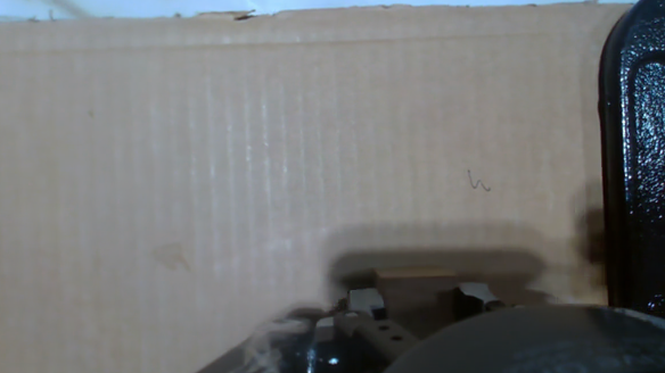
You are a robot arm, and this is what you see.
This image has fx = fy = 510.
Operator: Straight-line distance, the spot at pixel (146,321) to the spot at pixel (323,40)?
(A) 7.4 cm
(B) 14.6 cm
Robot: (B)
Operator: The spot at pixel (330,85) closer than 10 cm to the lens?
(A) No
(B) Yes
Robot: (A)
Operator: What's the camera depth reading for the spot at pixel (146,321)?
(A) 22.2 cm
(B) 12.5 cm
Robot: (A)
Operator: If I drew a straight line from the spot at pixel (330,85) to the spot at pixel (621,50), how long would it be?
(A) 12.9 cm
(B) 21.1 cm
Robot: (A)
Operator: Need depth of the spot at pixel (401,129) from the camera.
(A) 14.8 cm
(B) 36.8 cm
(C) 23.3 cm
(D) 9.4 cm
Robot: (C)
